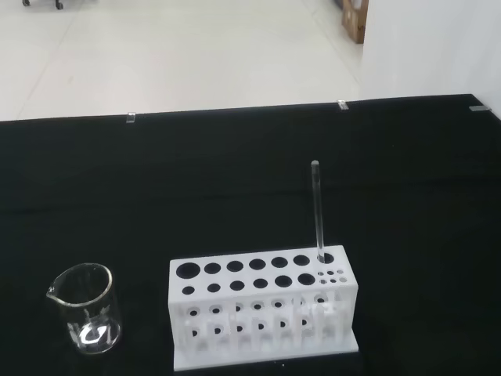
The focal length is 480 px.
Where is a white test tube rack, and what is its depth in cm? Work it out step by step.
Position in the image: (263, 309)
Edges: (170, 315), (356, 299)
Size in the image = √((356 − 170)² + (315 − 299)²) = 187 px
True size ≈ 22.7 cm
Distance = focal length × true size / size in the image = 480 × 22.7 / 187 = 58.3 cm
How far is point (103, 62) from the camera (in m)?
3.24
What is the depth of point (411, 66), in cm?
156.7
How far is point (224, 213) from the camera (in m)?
0.82
